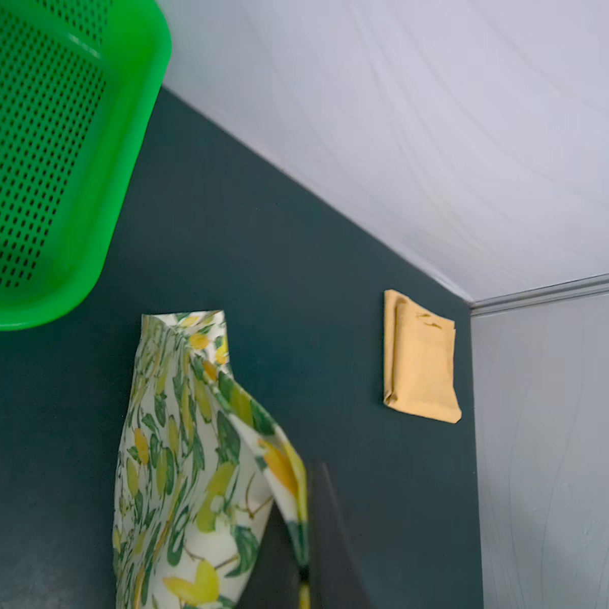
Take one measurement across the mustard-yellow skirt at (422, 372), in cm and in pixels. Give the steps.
Actual span: about 20.3 cm
Edge pixels: (422, 307), (422, 416)
Span in pixels = 416 - 307 = 109 px
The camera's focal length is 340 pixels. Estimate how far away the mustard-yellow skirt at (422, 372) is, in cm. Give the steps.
Depth = focal length * actual span / span in pixels = 340 * 20.3 / 109 = 63.3 cm
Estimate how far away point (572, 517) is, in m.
0.655
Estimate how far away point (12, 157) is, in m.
0.349
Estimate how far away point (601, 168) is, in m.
0.486
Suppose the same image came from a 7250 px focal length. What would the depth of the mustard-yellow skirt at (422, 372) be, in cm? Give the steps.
Depth = focal length * actual span / span in pixels = 7250 * 20.3 / 109 = 1350.2 cm
